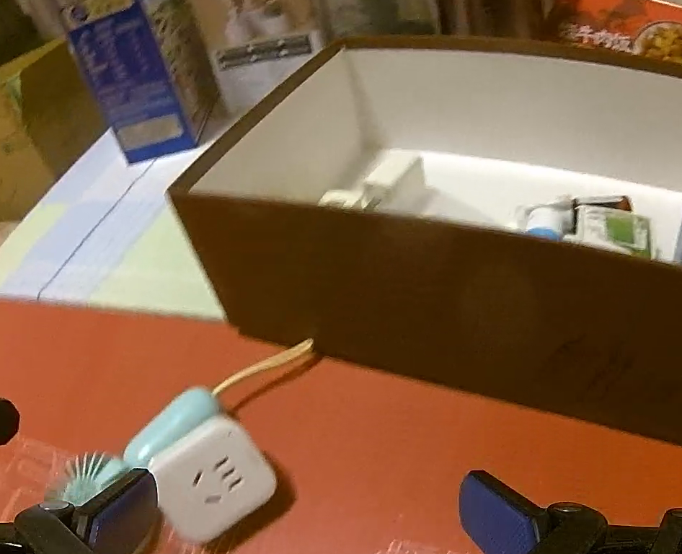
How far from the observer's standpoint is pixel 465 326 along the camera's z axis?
0.260 meters

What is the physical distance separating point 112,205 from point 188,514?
1.302 ft

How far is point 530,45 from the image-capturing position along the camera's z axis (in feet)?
1.215

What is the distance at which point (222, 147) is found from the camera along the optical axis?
1.083ft

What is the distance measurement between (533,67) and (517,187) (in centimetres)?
10.1

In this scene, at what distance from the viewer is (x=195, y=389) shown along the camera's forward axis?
30.1 centimetres

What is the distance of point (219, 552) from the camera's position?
9.81 inches

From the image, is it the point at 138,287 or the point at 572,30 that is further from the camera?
the point at 572,30

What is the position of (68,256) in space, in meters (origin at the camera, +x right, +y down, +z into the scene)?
(-0.267, -0.027, 0.485)

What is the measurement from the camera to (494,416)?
0.285 metres

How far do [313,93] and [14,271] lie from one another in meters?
0.353

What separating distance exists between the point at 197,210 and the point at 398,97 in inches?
9.65

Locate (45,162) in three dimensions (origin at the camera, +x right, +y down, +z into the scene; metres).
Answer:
(-0.675, -0.285, 1.097)

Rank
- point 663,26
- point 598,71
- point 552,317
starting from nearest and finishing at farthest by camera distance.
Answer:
point 552,317 → point 598,71 → point 663,26

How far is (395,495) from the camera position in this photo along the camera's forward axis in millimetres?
260

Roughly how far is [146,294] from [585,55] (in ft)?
1.290

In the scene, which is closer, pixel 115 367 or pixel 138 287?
pixel 115 367

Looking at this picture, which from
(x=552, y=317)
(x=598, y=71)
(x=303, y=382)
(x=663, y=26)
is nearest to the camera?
(x=552, y=317)

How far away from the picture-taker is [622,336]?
214 mm

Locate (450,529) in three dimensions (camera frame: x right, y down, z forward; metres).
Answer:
(0.056, 0.122, 0.240)

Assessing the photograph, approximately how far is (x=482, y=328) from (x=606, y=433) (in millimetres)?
97

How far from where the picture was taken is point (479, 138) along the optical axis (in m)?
0.450

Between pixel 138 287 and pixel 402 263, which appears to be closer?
pixel 402 263
